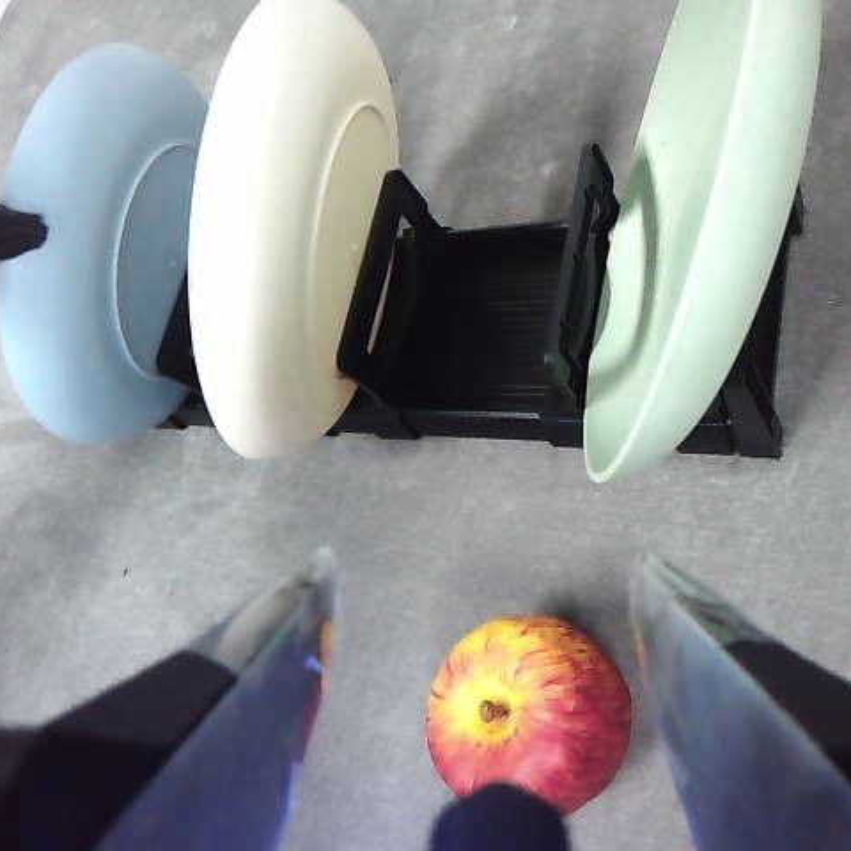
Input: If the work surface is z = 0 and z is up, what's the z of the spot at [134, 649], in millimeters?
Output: 0
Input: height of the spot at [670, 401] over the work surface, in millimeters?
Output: 129
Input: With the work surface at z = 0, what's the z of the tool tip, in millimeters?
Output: 208
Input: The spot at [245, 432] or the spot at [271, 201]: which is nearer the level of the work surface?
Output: spot at [245, 432]
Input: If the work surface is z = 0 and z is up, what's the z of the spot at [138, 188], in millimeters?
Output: 131
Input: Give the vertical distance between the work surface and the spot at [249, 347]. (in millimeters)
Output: 143
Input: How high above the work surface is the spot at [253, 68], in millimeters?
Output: 183
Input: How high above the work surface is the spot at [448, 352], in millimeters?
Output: 0
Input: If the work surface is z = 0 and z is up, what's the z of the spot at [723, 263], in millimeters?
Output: 155
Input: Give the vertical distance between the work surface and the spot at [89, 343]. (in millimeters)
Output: 123
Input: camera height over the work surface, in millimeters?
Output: 328
